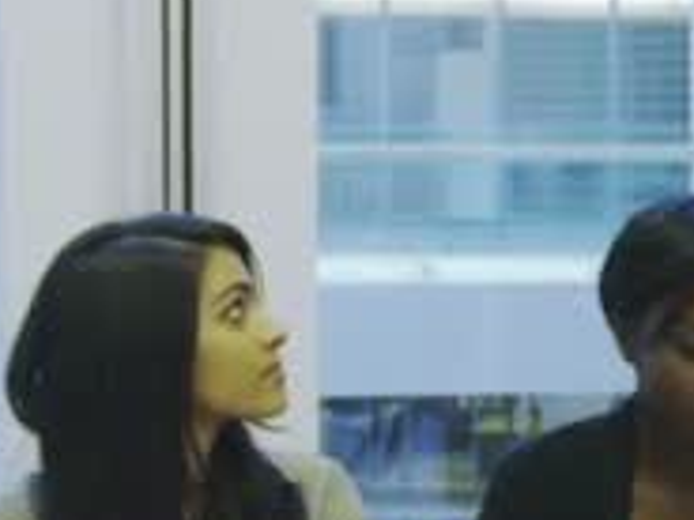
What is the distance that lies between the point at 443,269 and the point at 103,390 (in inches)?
48.9

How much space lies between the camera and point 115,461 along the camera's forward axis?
2.76 meters

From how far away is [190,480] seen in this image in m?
2.80

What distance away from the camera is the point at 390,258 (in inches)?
155

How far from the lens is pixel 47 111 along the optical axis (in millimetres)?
3729

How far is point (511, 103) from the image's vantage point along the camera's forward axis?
3.98m

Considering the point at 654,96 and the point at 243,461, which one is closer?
the point at 243,461

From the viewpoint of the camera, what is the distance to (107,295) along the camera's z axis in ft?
9.28

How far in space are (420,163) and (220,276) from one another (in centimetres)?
112

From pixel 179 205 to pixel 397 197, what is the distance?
13.9 inches

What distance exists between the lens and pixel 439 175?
156 inches

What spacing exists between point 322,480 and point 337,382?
1056mm

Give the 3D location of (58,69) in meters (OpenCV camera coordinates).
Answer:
(-0.40, -0.26, 3.73)

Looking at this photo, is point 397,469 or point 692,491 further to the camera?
point 397,469

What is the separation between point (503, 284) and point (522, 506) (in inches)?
45.1

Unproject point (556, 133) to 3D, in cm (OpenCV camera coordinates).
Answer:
(32, -19, 399)

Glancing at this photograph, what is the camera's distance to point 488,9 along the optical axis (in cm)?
398

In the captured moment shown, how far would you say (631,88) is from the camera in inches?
158

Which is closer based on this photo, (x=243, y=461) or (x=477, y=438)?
(x=243, y=461)

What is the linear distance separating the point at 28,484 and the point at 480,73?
4.64ft

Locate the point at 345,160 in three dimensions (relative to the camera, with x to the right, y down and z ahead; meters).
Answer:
(0.00, -0.15, 3.89)
